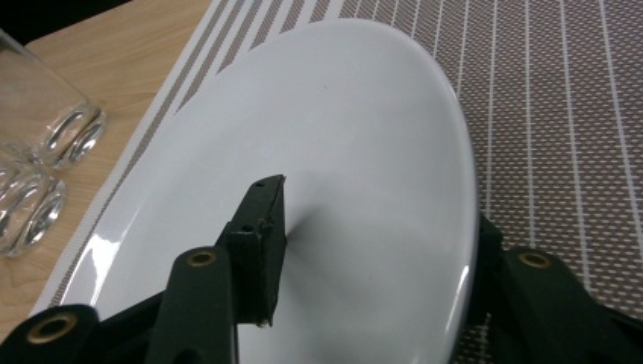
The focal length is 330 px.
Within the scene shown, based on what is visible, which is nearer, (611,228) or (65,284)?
(611,228)

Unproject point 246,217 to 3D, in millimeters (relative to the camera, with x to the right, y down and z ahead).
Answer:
(-18, 8, 79)

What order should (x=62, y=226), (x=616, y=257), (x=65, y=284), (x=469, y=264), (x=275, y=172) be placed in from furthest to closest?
(x=62, y=226) > (x=65, y=284) > (x=275, y=172) > (x=616, y=257) > (x=469, y=264)

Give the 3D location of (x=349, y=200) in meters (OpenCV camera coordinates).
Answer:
(0.010, 0.006, 0.107)

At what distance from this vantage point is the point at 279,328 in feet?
0.318

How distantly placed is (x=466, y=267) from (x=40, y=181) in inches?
11.46

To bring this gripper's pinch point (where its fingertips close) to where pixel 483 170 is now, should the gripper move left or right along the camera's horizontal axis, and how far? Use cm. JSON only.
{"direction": "right", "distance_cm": 5.1}

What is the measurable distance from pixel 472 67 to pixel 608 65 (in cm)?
4.7

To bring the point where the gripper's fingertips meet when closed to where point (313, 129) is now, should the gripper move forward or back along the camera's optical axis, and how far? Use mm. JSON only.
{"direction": "forward", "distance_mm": 31}

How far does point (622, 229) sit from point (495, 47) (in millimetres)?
89

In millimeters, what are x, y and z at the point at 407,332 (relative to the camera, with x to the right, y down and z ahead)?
(20, 35, 76)

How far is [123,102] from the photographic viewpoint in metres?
0.281

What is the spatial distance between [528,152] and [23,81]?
0.308 meters

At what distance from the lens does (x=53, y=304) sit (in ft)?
0.615

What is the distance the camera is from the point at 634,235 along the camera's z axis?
0.303ft

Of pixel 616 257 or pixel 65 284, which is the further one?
pixel 65 284

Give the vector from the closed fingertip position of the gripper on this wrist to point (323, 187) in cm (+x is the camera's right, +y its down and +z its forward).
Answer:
(-0.8, -0.6, 0.9)

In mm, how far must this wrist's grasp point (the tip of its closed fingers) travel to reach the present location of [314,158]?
31

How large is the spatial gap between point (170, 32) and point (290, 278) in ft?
0.992

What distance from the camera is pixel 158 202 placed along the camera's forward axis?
0.180m

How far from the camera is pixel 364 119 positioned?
0.382ft

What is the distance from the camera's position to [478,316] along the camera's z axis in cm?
7.3

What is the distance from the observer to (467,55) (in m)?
0.149

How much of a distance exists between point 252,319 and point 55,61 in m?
0.529

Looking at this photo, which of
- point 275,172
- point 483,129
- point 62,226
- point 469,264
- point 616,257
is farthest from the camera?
point 62,226

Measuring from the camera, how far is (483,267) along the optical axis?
72mm

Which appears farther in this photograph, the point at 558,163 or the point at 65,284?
the point at 65,284
